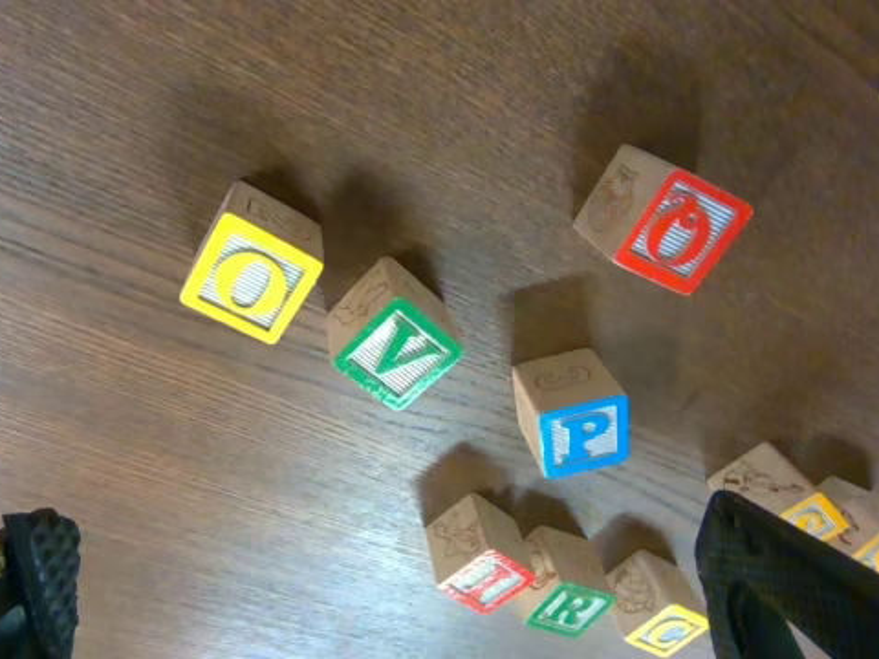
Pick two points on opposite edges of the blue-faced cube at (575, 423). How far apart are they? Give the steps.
Real size: about 4.1 cm
Edges: (559, 356), (587, 469)
Size in the image = sqrt((587 - 559)^2 + (469 - 356)^2) = 116 px
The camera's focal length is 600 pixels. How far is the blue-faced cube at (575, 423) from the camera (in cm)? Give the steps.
Distance from the camera = focal length * real size / size in the image = 600 * 4.1 / 116 = 21.2 cm
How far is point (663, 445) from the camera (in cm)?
24.7
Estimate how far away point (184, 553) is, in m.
0.255
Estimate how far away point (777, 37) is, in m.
0.172
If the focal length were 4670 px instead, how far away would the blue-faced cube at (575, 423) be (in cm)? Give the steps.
Distance from the camera = focal length * real size / size in the image = 4670 * 4.1 / 116 = 165.1 cm
